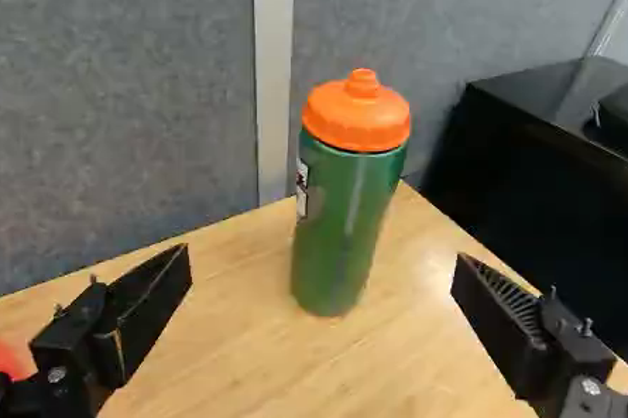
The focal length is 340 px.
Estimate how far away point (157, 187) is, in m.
0.358
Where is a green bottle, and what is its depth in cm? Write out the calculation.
Pixel: (345, 219)
Endpoints: (298, 188), (391, 195)
Span in pixels = sqrt((391 - 298)**2 + (195 - 188)**2) = 93 px
Actual span ~ 6.4 cm
Depth = focal length * actual span / span in pixels = 340 * 6.4 / 93 = 23.4 cm
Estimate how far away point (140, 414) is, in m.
0.242
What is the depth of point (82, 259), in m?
0.356
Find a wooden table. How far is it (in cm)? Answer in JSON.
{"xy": [280, 410], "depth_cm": 25.3}
